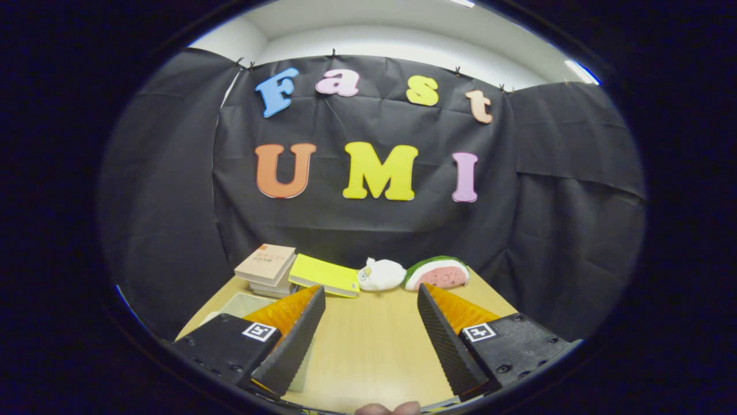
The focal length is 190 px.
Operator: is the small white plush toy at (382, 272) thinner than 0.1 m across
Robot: No
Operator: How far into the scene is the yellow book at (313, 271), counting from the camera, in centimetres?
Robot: Around 59.9 cm
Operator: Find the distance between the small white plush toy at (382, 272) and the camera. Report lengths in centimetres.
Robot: Around 65.2 cm
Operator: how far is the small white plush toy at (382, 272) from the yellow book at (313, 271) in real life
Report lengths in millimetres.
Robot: Around 251 mm
